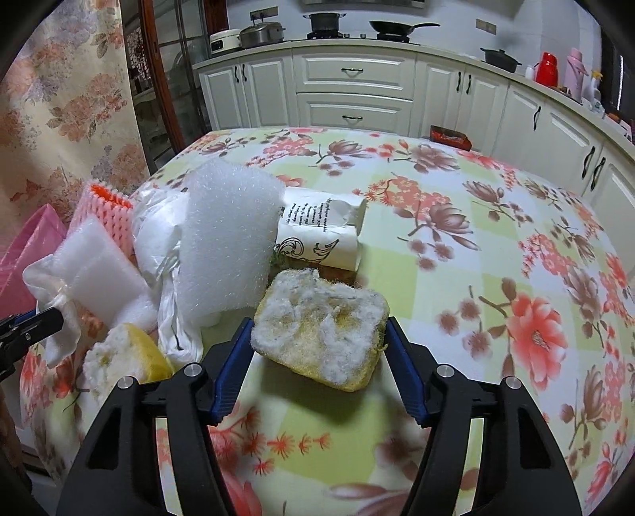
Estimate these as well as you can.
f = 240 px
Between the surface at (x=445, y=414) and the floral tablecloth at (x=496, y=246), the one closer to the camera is the surface at (x=445, y=414).
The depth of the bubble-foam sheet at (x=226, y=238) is 13 cm.
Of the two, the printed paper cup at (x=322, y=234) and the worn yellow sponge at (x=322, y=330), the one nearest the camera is the worn yellow sponge.
